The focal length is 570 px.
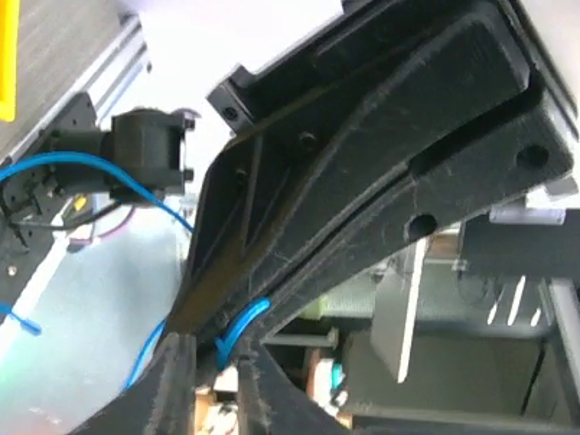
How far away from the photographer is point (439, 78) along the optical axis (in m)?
0.148

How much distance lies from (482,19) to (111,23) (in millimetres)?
659

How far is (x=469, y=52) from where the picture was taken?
145 mm

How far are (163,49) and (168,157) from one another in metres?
0.364

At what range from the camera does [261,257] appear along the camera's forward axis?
155mm

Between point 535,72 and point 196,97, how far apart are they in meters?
0.749

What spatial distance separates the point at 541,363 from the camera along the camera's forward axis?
4.647 meters

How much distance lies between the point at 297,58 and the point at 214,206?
0.180 feet

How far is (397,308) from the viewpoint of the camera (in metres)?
1.122

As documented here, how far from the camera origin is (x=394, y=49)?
156 millimetres

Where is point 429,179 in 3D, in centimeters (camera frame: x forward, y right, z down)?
(16.0, 3.7, -1.0)

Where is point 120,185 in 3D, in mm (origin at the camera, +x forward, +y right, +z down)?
(522, -159, -30)

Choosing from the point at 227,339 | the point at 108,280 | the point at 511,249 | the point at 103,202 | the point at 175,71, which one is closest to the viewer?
the point at 227,339

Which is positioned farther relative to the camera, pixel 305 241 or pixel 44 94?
pixel 44 94

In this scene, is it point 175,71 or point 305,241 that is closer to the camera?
point 305,241

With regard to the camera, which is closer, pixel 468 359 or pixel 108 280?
pixel 108 280

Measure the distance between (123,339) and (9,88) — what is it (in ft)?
1.390

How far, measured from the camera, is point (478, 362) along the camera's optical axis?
5039mm

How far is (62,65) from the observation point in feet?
1.935

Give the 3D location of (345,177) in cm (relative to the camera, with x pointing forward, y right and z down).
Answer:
(15.6, 1.4, -1.0)

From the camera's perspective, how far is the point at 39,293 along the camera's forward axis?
1.742 ft

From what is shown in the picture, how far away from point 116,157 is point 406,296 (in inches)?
28.05

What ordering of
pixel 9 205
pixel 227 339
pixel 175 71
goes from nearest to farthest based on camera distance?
pixel 227 339, pixel 9 205, pixel 175 71
